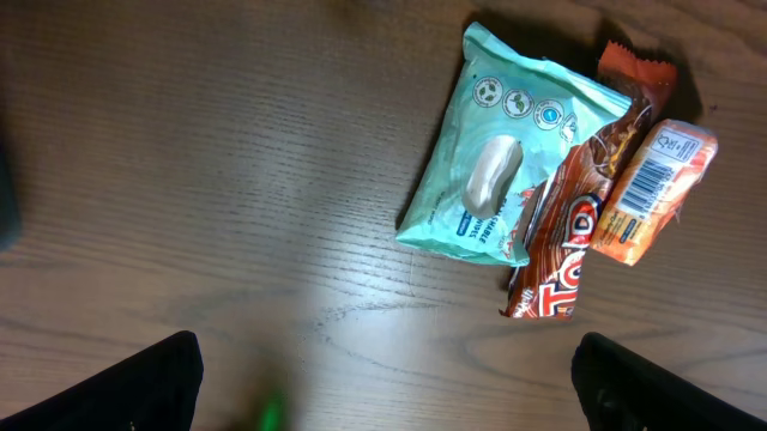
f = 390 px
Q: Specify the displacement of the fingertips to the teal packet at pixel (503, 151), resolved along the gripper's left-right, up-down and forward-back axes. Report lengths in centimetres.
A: 5.8 cm to the right, 1.8 cm up, 11.2 cm forward
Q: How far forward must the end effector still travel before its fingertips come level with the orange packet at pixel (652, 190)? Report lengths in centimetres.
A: about 12.0 cm
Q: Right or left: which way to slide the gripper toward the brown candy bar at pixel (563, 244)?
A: right
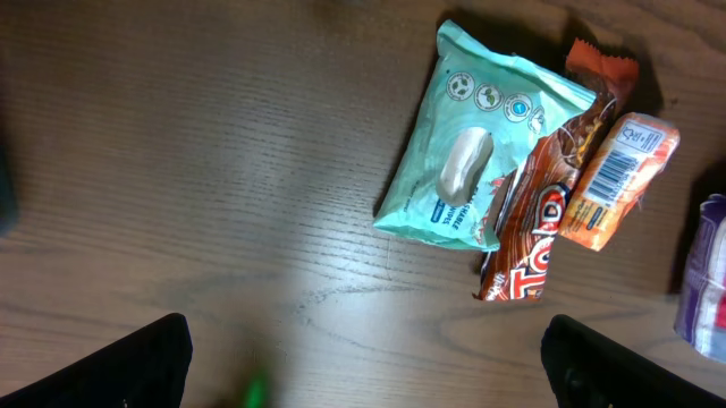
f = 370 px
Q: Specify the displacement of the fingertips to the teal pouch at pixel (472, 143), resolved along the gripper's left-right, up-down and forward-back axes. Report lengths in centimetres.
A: 5.5 cm to the right, 1.8 cm up, 11.3 cm forward
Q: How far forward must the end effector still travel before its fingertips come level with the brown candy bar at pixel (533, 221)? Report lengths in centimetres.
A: about 12.3 cm
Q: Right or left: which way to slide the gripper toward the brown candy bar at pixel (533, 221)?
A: right
